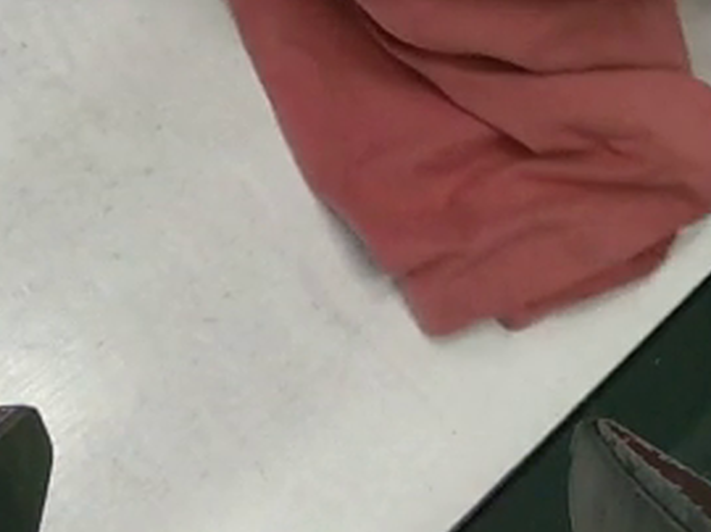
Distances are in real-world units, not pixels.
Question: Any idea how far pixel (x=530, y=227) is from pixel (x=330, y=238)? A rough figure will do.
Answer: 85 mm

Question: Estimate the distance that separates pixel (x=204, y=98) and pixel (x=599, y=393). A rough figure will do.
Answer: 216 mm

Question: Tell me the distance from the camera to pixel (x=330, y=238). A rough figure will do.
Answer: 446 mm

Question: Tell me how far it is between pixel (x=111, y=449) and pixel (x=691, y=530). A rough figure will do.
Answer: 323 mm

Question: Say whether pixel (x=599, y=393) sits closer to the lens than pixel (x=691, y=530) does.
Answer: no

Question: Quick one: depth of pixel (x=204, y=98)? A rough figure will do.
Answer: 450 mm

